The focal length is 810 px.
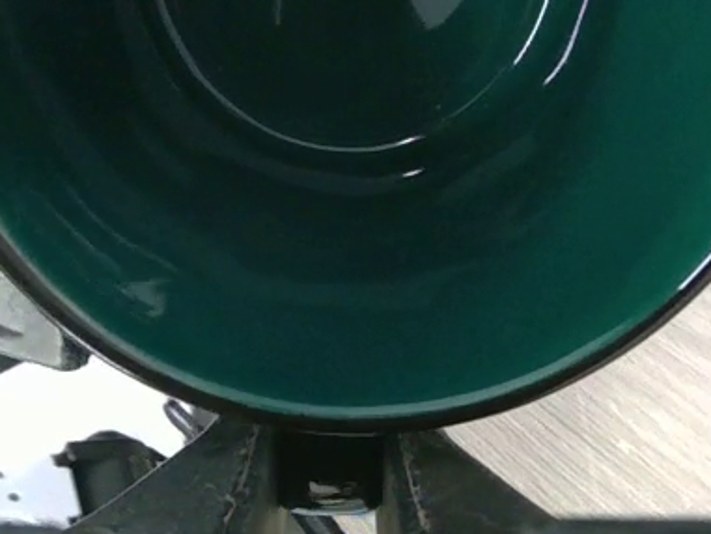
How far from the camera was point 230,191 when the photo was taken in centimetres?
13.2

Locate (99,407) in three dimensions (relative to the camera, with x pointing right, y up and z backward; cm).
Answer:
(-27.6, -15.2, -86.4)

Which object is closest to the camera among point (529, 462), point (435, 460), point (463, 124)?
point (435, 460)

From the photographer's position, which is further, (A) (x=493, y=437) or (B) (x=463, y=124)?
(A) (x=493, y=437)

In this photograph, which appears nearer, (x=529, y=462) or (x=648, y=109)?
(x=648, y=109)

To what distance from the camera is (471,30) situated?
0.15 meters

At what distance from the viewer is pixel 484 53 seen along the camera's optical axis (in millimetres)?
146

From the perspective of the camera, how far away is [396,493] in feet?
0.30

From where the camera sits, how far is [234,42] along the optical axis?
0.470 ft

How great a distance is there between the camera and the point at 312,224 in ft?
0.43

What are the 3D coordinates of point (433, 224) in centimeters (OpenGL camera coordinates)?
(1.3, 0.7, -13.2)

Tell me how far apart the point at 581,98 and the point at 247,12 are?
5.9 cm

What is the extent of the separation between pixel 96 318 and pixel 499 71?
0.281ft

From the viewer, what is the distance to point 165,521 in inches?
3.07

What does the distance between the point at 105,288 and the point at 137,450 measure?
0.49 meters

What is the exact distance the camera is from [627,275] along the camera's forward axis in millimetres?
109

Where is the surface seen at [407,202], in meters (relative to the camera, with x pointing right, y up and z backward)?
(0.009, 0.011, -0.137)

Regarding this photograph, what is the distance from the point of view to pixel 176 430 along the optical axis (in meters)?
0.70

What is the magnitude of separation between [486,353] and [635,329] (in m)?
0.02

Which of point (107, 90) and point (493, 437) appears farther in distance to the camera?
point (493, 437)

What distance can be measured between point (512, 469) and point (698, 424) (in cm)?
10.6

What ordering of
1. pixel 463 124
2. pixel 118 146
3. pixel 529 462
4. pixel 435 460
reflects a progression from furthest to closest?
pixel 529 462 > pixel 463 124 > pixel 118 146 > pixel 435 460

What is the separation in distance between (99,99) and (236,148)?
2.8cm
